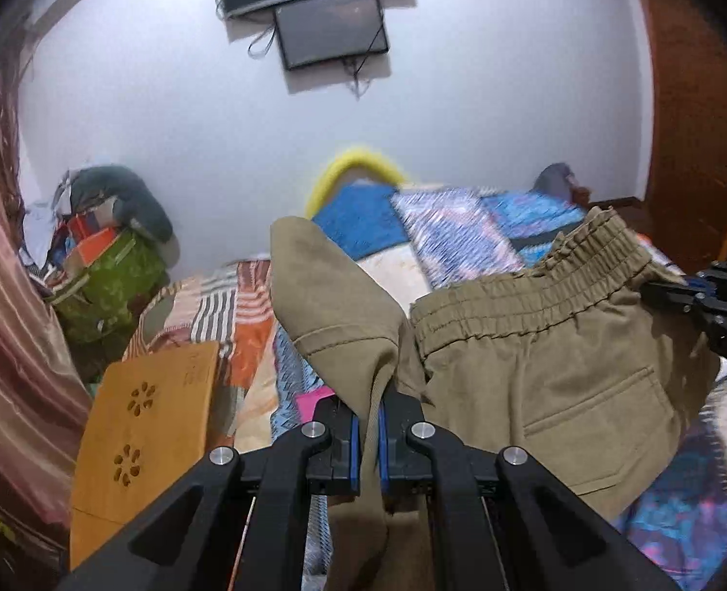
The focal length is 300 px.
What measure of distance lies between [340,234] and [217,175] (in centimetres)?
90.5

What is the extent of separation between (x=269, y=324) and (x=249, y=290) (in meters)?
0.11

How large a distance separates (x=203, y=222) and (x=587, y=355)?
138.1 centimetres

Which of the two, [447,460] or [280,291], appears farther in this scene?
[280,291]

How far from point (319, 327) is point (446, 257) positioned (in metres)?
0.34

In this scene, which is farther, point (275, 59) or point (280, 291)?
point (275, 59)

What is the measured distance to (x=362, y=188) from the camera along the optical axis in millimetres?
571

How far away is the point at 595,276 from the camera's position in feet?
0.60

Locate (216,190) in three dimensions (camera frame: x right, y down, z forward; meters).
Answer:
(-0.630, -0.447, 1.100)

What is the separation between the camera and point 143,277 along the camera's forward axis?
1003mm

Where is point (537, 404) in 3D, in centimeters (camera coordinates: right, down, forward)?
(9.9, 6.2, 14.0)

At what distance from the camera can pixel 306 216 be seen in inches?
49.21

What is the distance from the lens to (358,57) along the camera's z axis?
34.77 inches

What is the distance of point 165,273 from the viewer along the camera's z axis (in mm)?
1232

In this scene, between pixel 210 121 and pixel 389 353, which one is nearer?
pixel 389 353

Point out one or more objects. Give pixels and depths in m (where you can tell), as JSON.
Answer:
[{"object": "wooden board", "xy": [143, 429], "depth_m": 0.337}, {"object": "cluttered green box", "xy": [109, 285]}, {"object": "wooden door", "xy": [690, 129]}]

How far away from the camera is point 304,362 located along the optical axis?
372mm

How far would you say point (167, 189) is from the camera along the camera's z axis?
103.5 centimetres
